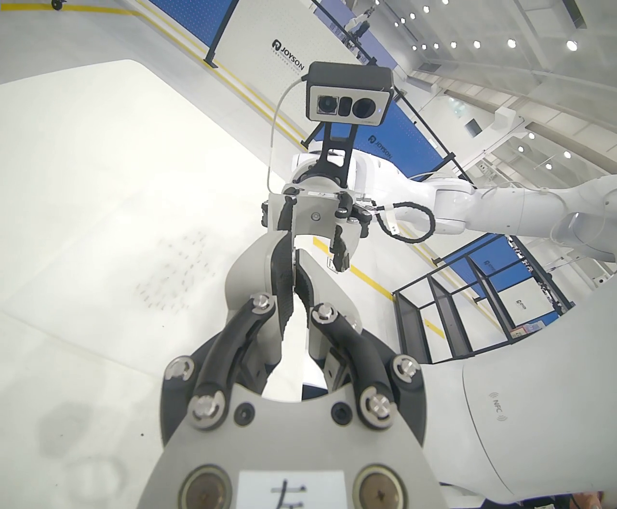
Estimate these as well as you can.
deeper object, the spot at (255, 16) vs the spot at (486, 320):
The spot at (486, 320)
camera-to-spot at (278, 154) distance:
2.4 meters
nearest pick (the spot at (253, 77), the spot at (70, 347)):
The spot at (70, 347)
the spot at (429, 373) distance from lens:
0.4 meters
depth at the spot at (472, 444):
0.3 meters
